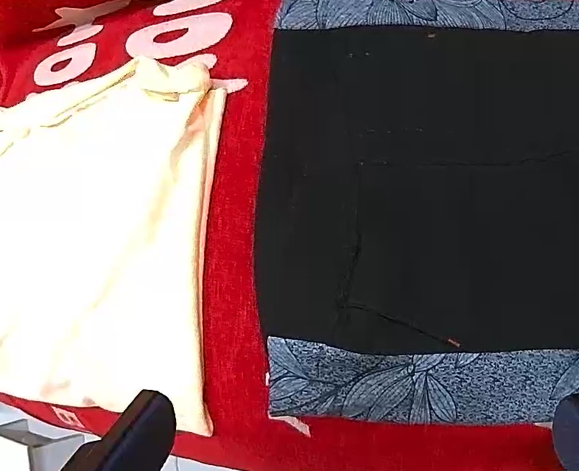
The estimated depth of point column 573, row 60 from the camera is 12.0 in.
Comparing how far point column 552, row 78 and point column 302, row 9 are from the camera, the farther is point column 302, row 9.
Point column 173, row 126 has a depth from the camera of 14.6 in.
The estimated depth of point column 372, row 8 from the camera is 13.7 in.
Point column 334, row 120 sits 12.9 in from the camera.
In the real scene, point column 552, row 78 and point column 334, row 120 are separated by 7.2 in, point to point.
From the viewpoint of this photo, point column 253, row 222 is 13.6 in away.
